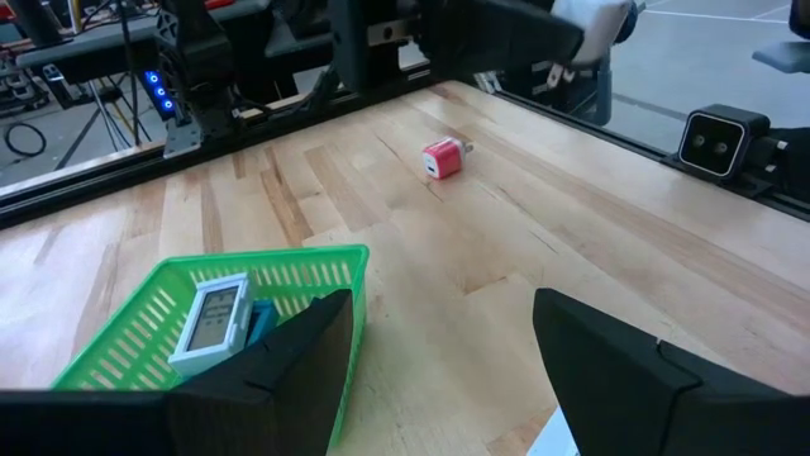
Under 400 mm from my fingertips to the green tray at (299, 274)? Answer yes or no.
Yes
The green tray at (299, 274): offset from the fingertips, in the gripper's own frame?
Left 81 mm, down 60 mm, forward 141 mm
